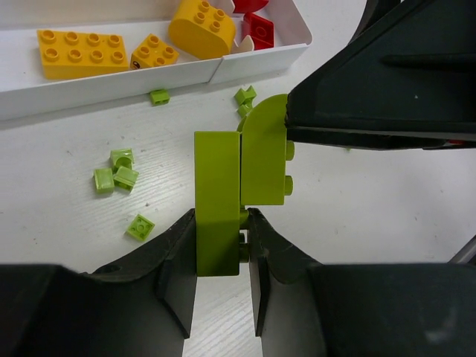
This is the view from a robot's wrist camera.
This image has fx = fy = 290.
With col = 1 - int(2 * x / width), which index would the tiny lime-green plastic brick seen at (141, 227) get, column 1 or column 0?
Column 1.

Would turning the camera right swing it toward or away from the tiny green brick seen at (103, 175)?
Away from.

